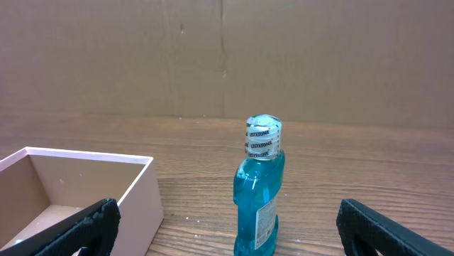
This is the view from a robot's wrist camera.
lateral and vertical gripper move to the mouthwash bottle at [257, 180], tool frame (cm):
2.8 to the right, 5.2 down
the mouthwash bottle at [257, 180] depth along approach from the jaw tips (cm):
8.8
